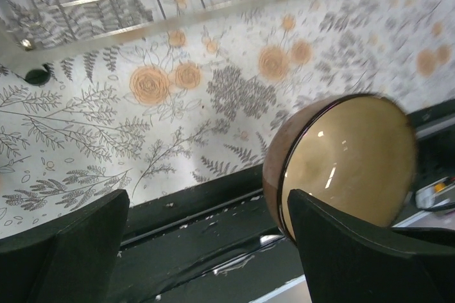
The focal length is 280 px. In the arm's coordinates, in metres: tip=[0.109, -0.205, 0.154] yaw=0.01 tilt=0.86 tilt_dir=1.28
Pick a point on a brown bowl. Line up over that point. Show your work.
Brown bowl: pixel (341, 155)
Going straight down, the gripper lands at: (164, 166)
Gap right in the image ≈ 0.136 m
Gap up in the image ≈ 0.015 m
Image right, in the arm's axes = (cos(yaw), sin(yaw)) = (cos(0.01), sin(0.01)) = (1.000, 0.010)
Image up, in the arm's axes = (-sin(yaw), cos(yaw)) = (-0.010, 1.000)
Move = gap right × image right + gap up × image up = 0.136 × (1.000, 0.010) + 0.015 × (-0.010, 1.000) = (0.136, 0.016) m
Target = tip + move = (0.109, -0.205) + (0.136, 0.016) = (0.245, -0.189) m
Length of the move = √(0.136² + 0.016²) = 0.137 m
Lined up before the move (within 0.02 m)? 0.137 ≥ 0.02, so no
